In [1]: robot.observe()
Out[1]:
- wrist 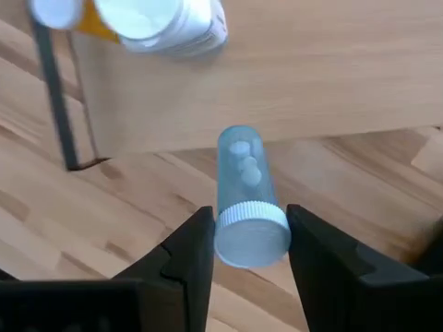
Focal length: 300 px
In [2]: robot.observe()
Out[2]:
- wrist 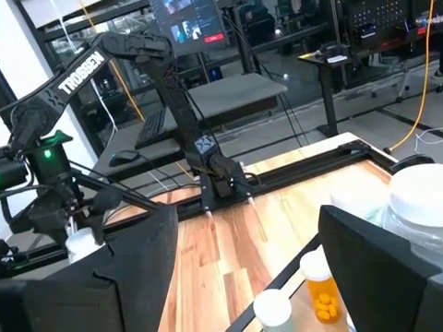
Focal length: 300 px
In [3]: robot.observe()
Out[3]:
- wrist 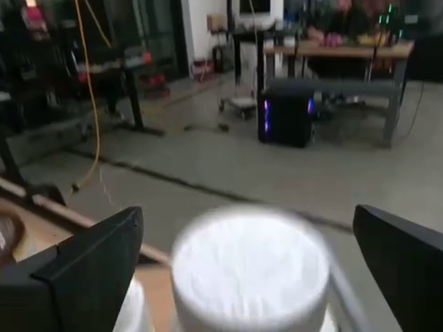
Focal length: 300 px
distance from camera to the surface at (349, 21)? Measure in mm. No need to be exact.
2919
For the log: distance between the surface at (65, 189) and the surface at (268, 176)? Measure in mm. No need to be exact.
1695
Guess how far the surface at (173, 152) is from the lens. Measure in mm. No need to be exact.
3031
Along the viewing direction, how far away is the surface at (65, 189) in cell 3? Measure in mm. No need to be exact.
2501
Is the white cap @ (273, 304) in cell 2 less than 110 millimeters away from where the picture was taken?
Nope
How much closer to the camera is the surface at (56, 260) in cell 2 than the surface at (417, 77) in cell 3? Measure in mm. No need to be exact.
2490
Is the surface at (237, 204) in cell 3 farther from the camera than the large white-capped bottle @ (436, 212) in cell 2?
Yep
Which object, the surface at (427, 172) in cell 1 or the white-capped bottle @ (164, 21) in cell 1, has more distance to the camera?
surface at (427, 172) in cell 1
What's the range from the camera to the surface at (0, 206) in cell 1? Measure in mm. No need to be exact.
457
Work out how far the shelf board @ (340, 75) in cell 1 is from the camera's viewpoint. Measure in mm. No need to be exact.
194
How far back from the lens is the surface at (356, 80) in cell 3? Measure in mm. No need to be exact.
2883
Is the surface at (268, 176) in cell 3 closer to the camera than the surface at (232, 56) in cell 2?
Yep
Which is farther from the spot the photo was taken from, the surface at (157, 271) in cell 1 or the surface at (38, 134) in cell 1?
surface at (38, 134) in cell 1
